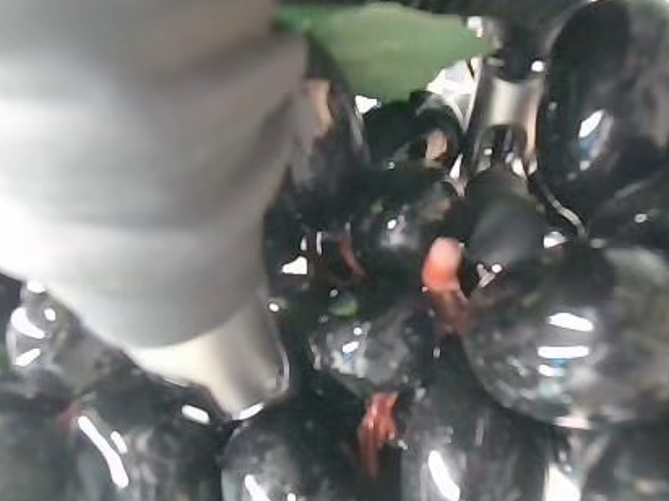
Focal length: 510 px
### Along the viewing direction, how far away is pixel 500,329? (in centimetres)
approx. 6.3 centimetres

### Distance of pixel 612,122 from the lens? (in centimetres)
approx. 7.3 centimetres

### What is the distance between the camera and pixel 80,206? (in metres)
approx. 0.047 metres

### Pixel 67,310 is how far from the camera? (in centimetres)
approx. 7.5 centimetres

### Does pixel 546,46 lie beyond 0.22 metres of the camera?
no

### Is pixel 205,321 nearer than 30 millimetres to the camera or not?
no

